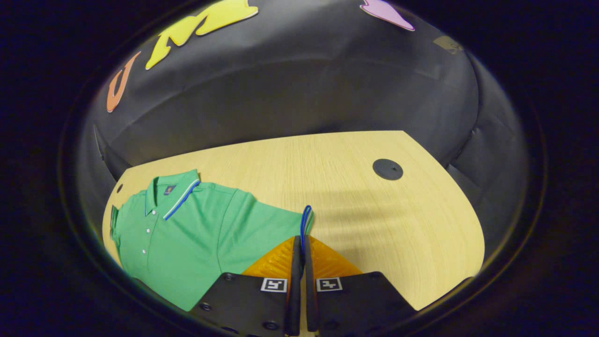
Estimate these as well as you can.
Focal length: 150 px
The distance between the lens and the tabletop at (349,181) is 20.6 centimetres.
For the spot at (369,268) versus the shirt at (196,238), the deeper object is the shirt at (196,238).
The scene depth at the spot at (231,70) is 20.4 centimetres.
